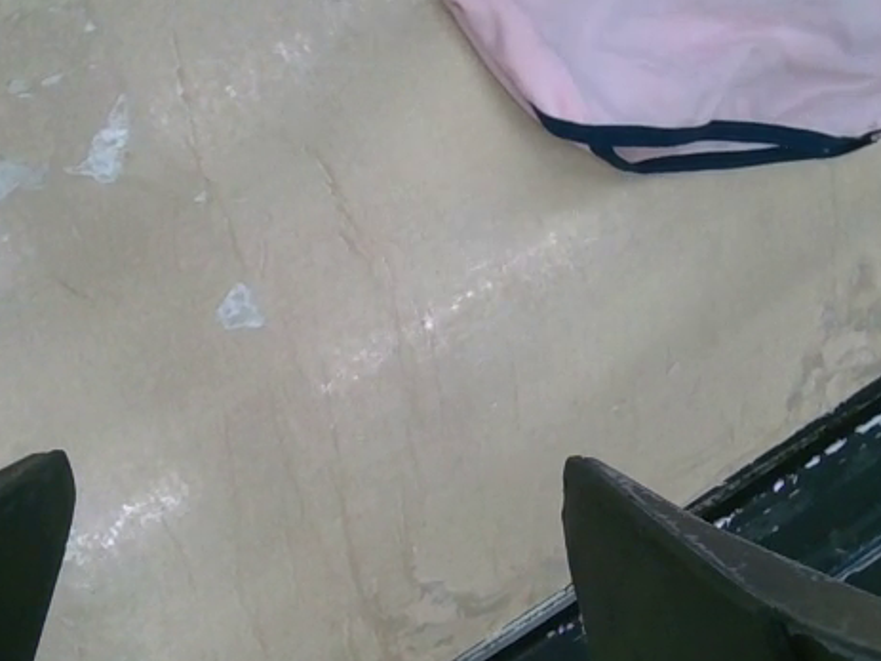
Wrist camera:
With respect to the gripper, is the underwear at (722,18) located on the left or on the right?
Right.
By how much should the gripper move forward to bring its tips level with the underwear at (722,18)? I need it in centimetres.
23.0 cm.
